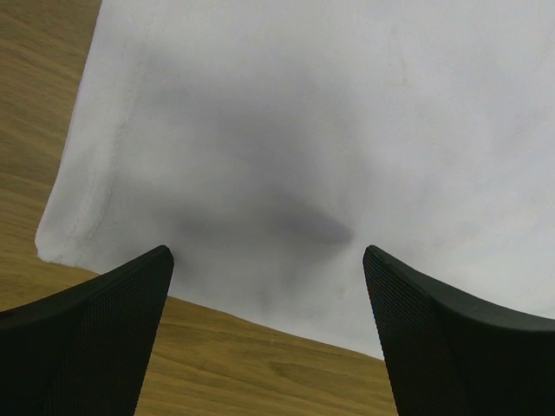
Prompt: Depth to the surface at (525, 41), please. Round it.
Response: 14 cm

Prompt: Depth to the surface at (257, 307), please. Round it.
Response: 17 cm

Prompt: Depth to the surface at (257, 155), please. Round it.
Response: 14 cm

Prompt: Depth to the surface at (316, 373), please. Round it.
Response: 20 cm

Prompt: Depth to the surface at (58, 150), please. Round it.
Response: 14 cm

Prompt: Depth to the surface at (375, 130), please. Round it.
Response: 14 cm

